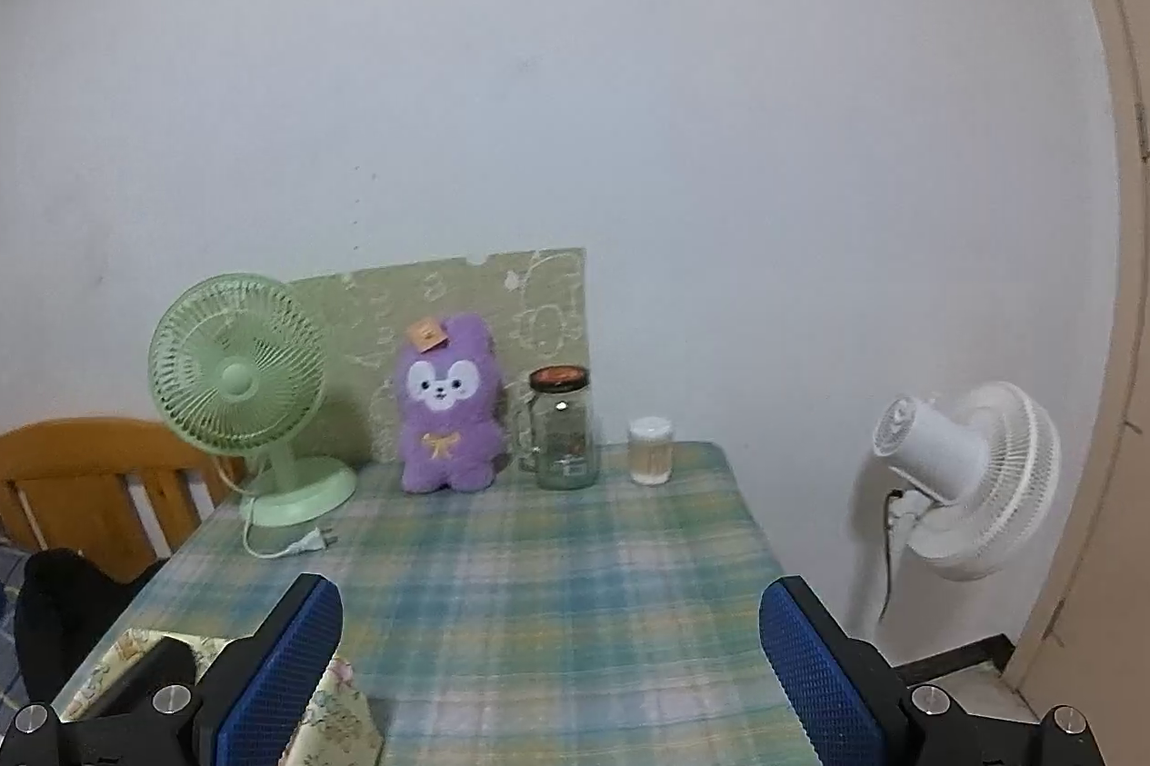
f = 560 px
Keeping the purple plush toy visible while masking the white fan, from which side of the image should a card slide in: left or right? right
Suppose the image is mirrored across its horizontal midline. Is the white fan then left or right of centre? right
